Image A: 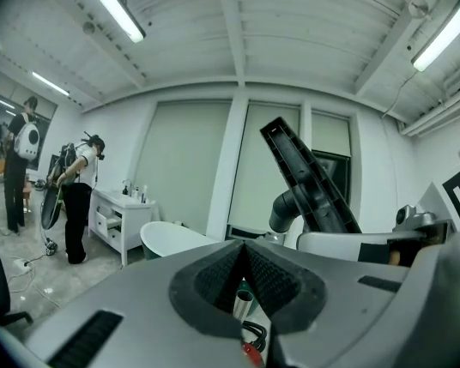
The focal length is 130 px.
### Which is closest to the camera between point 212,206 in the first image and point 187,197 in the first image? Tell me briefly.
Going with point 212,206 in the first image.

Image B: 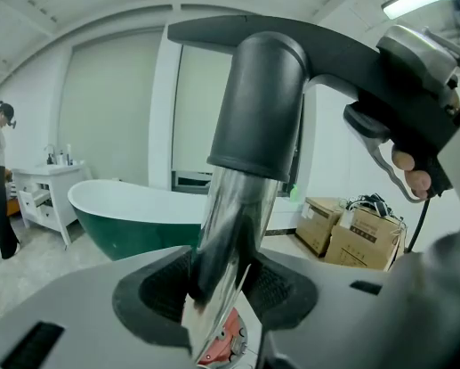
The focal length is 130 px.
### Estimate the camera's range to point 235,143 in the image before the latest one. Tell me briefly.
About 1.59 m from the camera.

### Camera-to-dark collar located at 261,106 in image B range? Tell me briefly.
I'd estimate 0.07 m.

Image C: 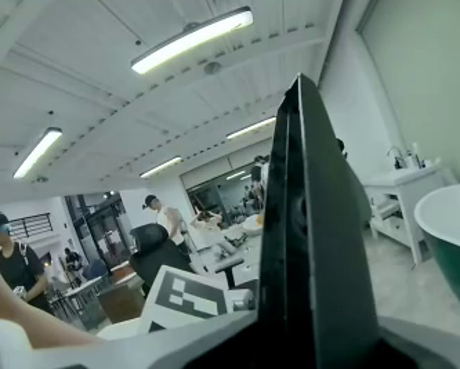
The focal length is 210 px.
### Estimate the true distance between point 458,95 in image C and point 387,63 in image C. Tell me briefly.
Just about 0.99 m.

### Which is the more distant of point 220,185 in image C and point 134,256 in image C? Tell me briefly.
Point 220,185 in image C is further away.

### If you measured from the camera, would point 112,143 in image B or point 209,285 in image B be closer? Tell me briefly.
Point 209,285 in image B sits closer.

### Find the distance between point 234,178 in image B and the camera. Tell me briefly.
About 0.08 m.

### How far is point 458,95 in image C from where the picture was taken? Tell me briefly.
Estimated at 0.87 m.

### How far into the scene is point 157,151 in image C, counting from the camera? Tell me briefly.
Estimated at 5.08 m.

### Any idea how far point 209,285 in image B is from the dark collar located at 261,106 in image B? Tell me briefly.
Approximately 0.13 m.

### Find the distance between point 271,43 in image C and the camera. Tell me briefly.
Roughly 2.42 m from the viewpoint.

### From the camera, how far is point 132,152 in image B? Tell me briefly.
Approximately 1.25 m.

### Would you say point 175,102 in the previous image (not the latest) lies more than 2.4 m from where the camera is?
no

